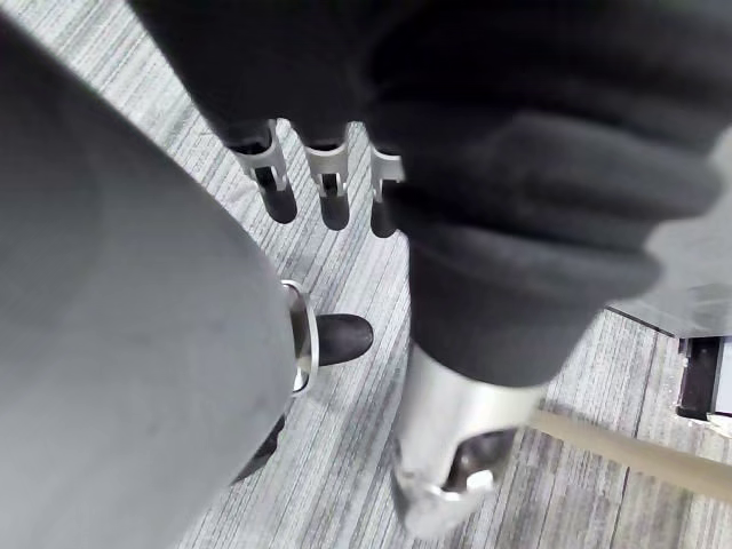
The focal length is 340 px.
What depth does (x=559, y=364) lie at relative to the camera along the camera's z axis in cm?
7.0

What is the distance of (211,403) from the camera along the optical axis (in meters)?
0.095

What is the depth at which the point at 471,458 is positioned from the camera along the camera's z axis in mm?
79

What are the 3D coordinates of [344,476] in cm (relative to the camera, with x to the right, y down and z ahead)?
(-4.0, 25.8, 47.1)

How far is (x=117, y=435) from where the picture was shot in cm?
7.1

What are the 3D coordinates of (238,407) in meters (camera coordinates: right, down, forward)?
(-0.042, 0.037, 0.106)

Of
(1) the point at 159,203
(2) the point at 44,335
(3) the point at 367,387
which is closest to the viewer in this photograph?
(2) the point at 44,335

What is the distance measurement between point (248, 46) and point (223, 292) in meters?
0.064

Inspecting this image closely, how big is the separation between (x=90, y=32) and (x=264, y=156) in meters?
0.627

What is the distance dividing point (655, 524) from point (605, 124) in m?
0.729

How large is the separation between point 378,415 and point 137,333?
1.488ft

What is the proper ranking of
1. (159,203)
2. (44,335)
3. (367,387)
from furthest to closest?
(367,387) > (159,203) > (44,335)

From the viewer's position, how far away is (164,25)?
63 mm

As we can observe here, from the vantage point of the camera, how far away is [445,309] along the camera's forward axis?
0.062m

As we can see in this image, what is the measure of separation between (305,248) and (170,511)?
0.447 metres

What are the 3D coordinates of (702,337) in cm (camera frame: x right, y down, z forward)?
(54.4, 8.6, 57.0)

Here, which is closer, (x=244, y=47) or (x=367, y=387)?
(x=244, y=47)

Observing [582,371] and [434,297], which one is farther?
[582,371]

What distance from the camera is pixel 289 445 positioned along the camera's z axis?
468 millimetres

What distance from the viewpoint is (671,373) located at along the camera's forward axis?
566 millimetres

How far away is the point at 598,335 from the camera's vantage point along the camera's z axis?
0.558 metres

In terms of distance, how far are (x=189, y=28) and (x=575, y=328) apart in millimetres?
88

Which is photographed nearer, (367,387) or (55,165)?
(55,165)
